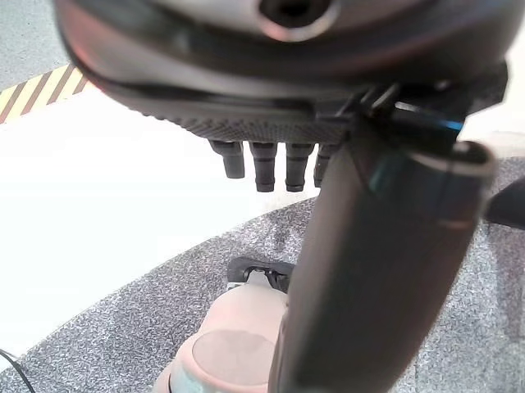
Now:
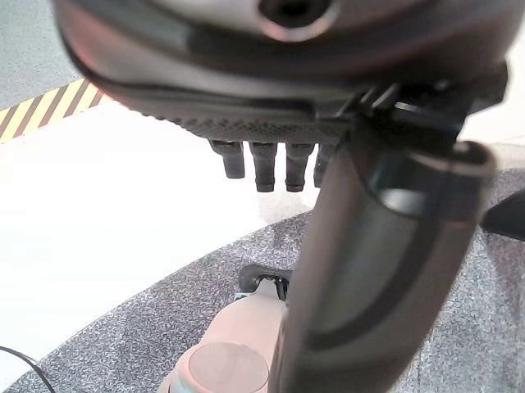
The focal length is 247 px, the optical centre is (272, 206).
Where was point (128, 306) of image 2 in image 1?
[111, 300]
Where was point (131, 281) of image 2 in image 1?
[115, 274]
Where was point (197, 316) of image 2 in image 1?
[183, 311]
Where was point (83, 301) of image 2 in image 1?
[64, 295]
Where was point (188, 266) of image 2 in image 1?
[174, 258]
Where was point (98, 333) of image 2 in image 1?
[79, 328]
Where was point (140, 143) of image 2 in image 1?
[125, 131]
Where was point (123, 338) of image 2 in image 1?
[106, 334]
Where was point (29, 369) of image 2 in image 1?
[9, 366]
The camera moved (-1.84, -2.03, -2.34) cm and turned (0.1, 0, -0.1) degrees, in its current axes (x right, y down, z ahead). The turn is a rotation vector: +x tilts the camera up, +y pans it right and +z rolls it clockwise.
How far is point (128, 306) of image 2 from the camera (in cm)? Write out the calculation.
Match in image 1: (111, 300)
Lens distortion: small
Corrected for the turn = (111, 300) rotated by (-0.1, 0, 0.1) degrees = (111, 300)
Shift in x = 111 - 128 = -17 px
Pixels from centre = 111 - 272 = -161 px
Depth = (focal length * move right - pixels from centre * move ahead) / shift = (247 * (-1.84) - (-161) * (-2.34)) / (-17) = (-454.48 - 376.74) / (-17) = -831.22 / (-17) = 48.9 cm
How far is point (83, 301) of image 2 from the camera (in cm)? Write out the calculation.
Match in image 1: (64, 295)
Lens distortion: small
Corrected for the turn = (64, 295) rotated by (-0.1, 0, 0.1) degrees = (64, 295)
Shift in x = 64 - 83 = -19 px
Pixels from centre = 64 - 272 = -208 px
Depth = (focal length * move right - pixels from centre * move ahead) / shift = (247 * (-1.84) - (-208) * (-2.34)) / (-19) = (-454.48 - 486.72) / (-19) = -941.2 / (-19) = 49.5 cm
